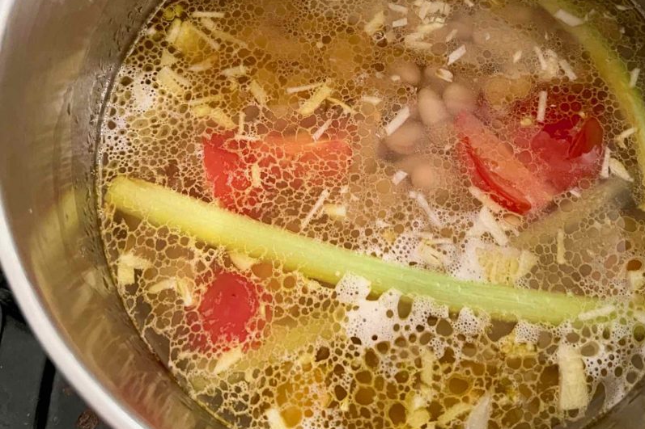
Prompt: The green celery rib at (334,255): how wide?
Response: The green celery rib at (334,255) is approximately 0.5 inches in width.

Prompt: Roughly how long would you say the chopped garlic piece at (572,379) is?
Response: Lengthwise, the chopped garlic piece at (572,379) comes in at around 0.8 inches.

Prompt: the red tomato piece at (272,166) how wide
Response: To fit around the red tomato piece at (272,166), the fingers should spread 1.1 inches.

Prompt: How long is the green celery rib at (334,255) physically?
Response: Tip to tip, the green celery rib at (334,255) measures about 6.4 inches.

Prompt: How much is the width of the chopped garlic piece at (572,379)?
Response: Side to side, the width of the chopped garlic piece at (572,379) is about 0.3 inches.

